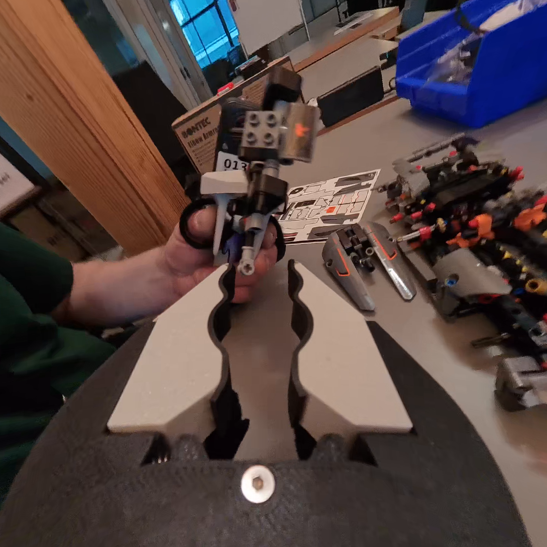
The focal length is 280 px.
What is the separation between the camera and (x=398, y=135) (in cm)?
47.8

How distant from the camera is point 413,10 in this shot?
1126 millimetres

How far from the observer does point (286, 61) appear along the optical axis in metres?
0.60

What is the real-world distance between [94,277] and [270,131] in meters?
0.34

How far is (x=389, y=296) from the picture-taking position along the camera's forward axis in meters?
0.25

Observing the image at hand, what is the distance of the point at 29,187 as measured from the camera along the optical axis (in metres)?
0.60

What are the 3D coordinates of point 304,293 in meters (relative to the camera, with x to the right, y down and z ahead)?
(0.011, 0.008, 0.108)

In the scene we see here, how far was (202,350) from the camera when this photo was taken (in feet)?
0.26

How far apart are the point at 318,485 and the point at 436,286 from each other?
0.654 ft

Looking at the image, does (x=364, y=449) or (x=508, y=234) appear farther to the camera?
(x=508, y=234)

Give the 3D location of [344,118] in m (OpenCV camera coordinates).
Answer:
(0.150, -0.330, 0.633)

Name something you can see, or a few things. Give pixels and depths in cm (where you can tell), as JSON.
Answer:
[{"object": "sticker sheet", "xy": [328, 196], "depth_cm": 42.6}, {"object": "grey table", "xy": [486, 434]}, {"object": "blue bin", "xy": [504, 67], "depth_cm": 34.6}, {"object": "large dark lego car model", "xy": [486, 229], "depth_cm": 20.8}]

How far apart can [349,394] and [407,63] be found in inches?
24.18

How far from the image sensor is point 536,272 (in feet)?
0.61

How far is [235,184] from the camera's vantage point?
0.542ft

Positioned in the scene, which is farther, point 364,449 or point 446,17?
point 446,17

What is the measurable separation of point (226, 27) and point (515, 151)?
6.38 m
